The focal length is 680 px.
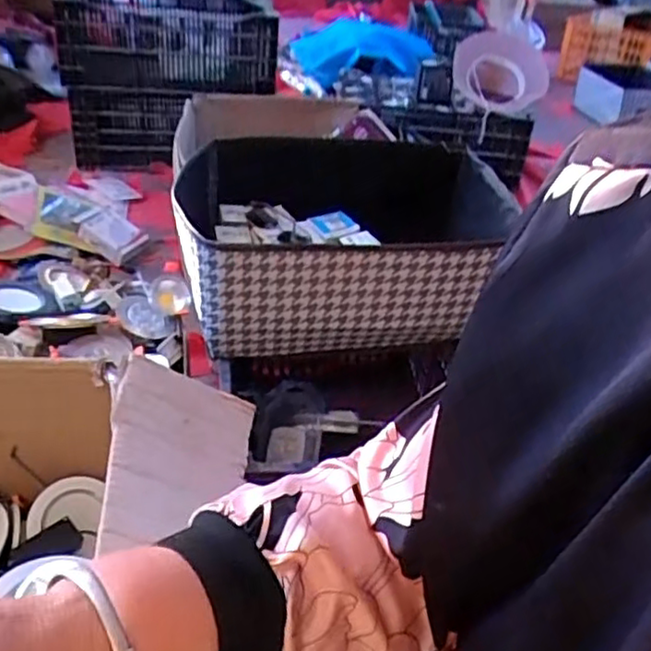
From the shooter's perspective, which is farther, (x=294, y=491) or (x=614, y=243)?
(x=294, y=491)

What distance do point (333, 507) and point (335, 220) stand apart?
2.435ft

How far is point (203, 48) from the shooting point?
1.927m

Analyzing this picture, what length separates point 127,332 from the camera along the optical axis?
897mm

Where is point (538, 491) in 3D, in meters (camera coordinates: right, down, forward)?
(0.080, 0.063, 0.255)

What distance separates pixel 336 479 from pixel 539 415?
0.132 meters

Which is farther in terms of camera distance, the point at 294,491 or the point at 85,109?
the point at 85,109

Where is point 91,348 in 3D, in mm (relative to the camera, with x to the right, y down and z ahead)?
(-282, 27, 817)

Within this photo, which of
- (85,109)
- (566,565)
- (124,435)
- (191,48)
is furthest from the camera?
(85,109)

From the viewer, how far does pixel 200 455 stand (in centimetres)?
66.5

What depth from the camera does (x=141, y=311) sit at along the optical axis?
3.109 feet

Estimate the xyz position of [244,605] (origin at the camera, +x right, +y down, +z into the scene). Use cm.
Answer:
(-3.3, 11.6, 28.1)

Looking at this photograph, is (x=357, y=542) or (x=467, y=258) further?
(x=467, y=258)

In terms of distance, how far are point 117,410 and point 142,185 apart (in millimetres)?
1536

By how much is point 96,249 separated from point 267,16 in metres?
0.981

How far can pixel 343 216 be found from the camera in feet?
3.387

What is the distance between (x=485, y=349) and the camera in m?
0.270

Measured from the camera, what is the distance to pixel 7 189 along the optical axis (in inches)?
71.97

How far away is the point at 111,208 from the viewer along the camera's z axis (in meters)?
1.749

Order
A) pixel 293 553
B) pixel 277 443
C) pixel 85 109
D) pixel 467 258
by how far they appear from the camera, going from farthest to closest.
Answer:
pixel 85 109 → pixel 277 443 → pixel 467 258 → pixel 293 553

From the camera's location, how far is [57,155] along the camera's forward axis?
2.437 m

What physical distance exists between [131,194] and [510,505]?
183.2 centimetres

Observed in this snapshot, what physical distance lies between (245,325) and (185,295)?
15.1cm
